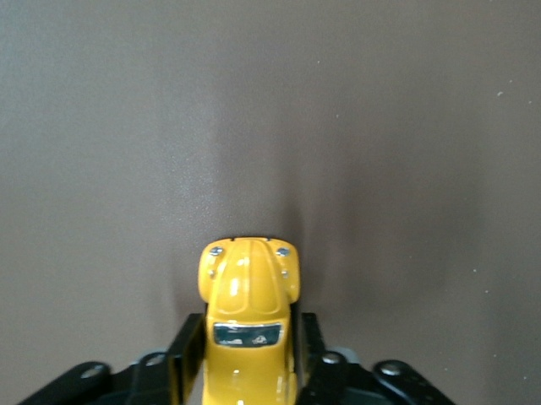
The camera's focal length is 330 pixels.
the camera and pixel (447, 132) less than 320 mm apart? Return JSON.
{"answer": true}
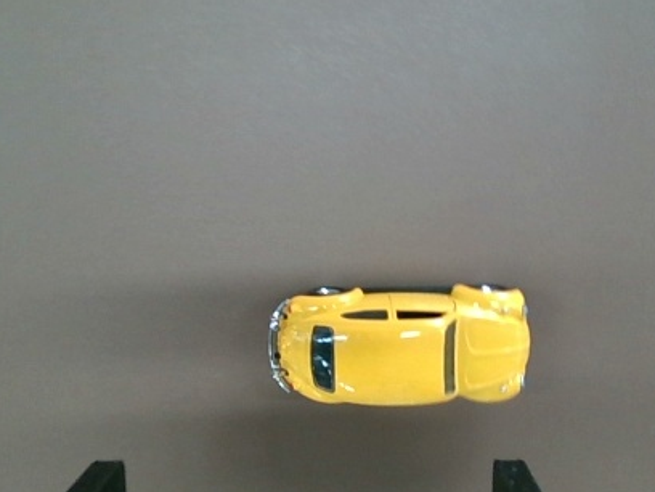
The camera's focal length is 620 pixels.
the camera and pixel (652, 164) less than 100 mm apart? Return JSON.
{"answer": false}
